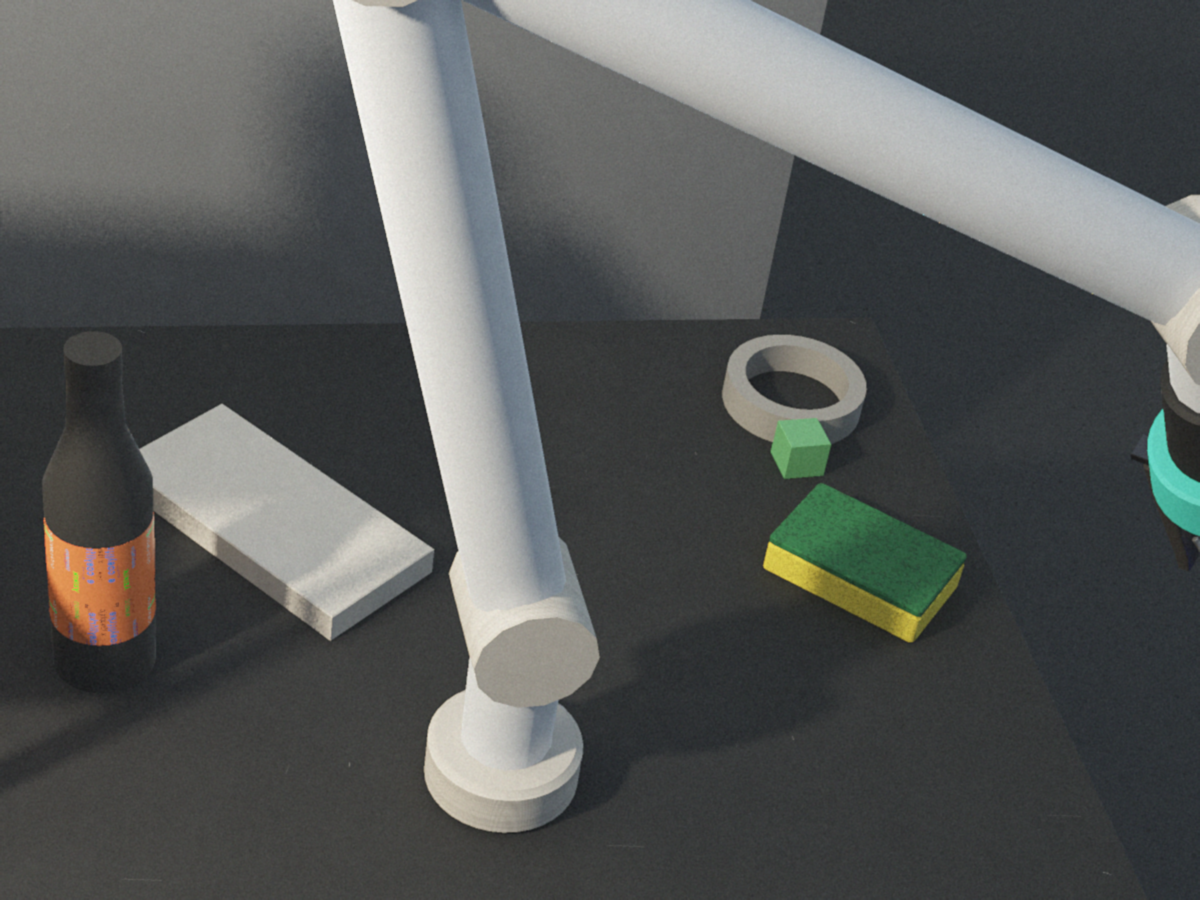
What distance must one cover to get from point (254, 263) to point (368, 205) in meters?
0.11

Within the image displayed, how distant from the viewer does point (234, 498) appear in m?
1.33

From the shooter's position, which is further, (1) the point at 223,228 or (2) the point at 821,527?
(1) the point at 223,228

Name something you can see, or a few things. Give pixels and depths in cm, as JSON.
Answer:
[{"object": "sponge", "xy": [865, 561], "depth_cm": 135.0}, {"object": "block", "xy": [800, 448], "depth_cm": 143.5}]

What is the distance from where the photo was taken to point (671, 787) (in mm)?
1218

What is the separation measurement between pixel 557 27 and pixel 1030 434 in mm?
1769

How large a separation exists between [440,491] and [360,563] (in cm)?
11.2

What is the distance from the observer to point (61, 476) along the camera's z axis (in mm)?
1130

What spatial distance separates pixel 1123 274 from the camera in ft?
3.20

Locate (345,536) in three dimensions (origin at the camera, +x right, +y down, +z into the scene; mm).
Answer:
(-161, 55, 1319)

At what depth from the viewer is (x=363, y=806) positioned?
1.18 meters

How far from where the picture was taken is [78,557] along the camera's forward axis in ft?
3.78

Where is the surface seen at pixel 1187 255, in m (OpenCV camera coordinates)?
(0.277, -0.092, 0.983)

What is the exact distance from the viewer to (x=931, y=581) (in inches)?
52.85

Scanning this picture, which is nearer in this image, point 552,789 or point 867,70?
point 867,70

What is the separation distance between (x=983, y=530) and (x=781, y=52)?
5.126ft

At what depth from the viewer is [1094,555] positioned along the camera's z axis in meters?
2.38

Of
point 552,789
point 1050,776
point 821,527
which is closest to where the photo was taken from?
point 552,789
